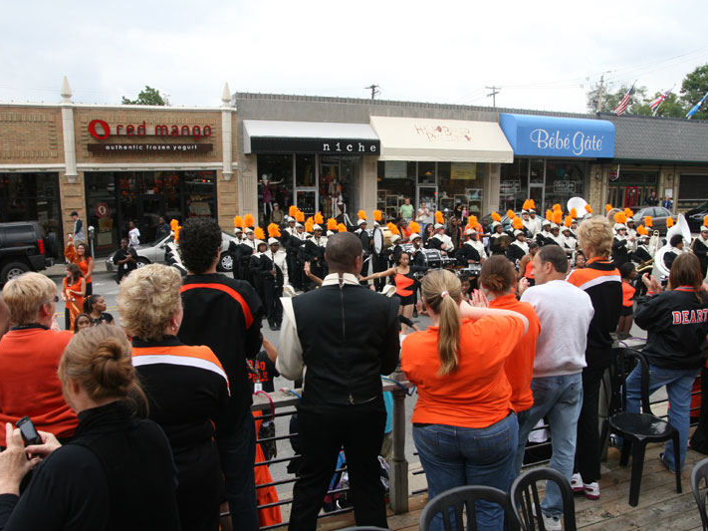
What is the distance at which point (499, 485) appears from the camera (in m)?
2.88

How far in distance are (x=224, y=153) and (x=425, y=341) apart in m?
19.3

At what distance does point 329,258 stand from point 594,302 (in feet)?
6.90

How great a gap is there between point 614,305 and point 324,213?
65.2ft

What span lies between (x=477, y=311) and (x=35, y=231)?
1590cm

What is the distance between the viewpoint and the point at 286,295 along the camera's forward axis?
3.40 meters

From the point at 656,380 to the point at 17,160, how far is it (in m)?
20.3

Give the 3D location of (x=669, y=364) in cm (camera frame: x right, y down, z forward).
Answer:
(247, 77, 416)

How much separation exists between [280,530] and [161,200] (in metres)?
19.7

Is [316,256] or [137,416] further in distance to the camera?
[316,256]

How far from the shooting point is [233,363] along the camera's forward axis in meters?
2.93

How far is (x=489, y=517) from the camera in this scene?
2630mm

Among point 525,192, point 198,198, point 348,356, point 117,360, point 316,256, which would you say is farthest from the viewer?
point 525,192

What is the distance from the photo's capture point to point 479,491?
8.48 ft

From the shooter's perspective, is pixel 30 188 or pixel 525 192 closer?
pixel 30 188

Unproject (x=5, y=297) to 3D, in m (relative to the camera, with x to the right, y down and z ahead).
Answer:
(-1.81, 0.17, 2.81)

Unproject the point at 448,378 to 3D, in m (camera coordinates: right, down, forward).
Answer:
(0.49, 0.58, 2.76)

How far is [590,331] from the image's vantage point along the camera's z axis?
3848 mm

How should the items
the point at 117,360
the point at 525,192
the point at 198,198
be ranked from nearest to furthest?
the point at 117,360 < the point at 198,198 < the point at 525,192

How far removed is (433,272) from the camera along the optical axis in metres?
2.89

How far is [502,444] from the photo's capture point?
279 cm

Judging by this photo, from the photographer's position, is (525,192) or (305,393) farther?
(525,192)

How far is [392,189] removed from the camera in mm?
24225
